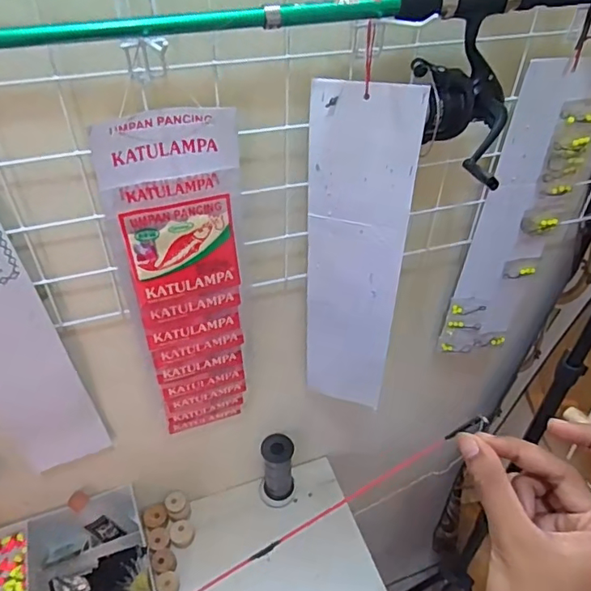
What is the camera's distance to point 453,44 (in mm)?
444

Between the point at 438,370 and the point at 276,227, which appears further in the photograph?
the point at 438,370

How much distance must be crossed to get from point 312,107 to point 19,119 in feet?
0.766

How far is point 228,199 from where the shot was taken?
47.5 centimetres

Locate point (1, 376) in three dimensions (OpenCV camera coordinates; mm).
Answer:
(-299, 82, 524)

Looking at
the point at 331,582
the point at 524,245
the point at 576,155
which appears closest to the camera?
the point at 576,155

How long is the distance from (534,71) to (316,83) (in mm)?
221

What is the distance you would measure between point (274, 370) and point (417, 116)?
1.278 ft

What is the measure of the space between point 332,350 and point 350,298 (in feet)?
0.302

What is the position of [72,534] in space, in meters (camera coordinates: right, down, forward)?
(-0.332, 0.356, 0.769)

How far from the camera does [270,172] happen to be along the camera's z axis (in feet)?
1.629

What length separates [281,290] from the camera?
60.3cm

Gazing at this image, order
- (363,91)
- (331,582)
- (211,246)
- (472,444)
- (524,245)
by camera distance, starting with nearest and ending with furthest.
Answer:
(472,444) < (363,91) < (211,246) < (524,245) < (331,582)

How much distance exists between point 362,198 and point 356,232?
0.038 meters

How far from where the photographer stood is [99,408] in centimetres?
62.3

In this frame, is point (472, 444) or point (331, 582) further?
point (331, 582)

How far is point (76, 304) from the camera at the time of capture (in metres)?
0.513

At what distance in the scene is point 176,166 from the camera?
17.43 inches

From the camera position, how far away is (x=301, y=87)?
17.32 inches

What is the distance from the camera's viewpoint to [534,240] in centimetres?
62.6

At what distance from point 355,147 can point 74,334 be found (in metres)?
0.349

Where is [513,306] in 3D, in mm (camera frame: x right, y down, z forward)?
(305, 15, 722)

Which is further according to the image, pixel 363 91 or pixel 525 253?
pixel 525 253
